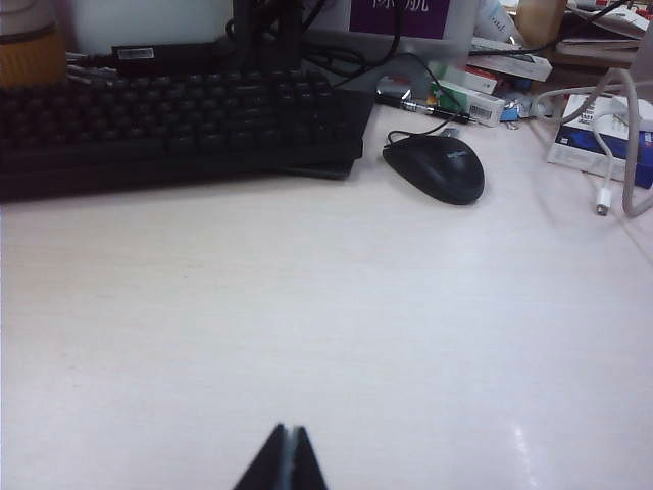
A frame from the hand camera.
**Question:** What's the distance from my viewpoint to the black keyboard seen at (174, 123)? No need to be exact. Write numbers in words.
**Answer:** forty centimetres

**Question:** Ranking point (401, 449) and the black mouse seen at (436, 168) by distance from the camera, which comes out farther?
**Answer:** the black mouse seen at (436, 168)

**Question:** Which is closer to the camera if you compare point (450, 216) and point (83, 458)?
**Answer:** point (83, 458)

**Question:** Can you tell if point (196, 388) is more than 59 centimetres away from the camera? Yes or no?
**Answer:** no

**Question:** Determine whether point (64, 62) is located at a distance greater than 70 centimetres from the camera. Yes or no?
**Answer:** no

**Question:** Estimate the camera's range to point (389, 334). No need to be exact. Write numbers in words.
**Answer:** twenty-eight centimetres

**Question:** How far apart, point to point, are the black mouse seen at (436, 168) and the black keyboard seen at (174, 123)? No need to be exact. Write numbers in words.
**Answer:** twenty-three centimetres

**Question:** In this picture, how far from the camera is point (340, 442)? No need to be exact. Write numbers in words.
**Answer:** twenty-two centimetres

